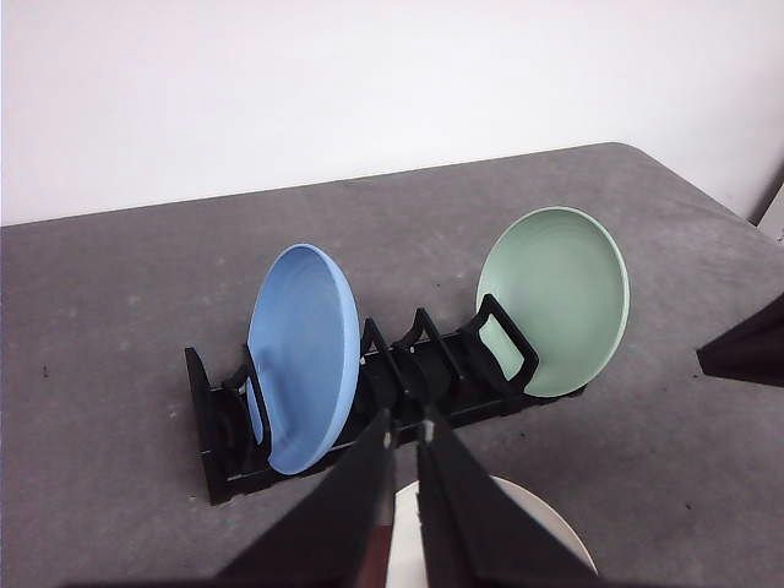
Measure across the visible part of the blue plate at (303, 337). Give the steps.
True span ≈ 19.0 cm
Edges: (287, 248), (325, 452)
Span in pixels = √((325 - 287)² + (452 - 248)²) = 208 px
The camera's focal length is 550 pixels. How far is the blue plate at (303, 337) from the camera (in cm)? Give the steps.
Distance = focal length × true span / span in pixels = 550 × 19.0 / 208 = 50.2 cm
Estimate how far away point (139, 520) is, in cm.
47.2
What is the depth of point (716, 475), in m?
0.57
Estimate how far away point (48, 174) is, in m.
0.72
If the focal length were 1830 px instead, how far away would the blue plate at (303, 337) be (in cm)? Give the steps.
Distance = focal length × true span / span in pixels = 1830 × 19.0 / 208 = 167.2 cm
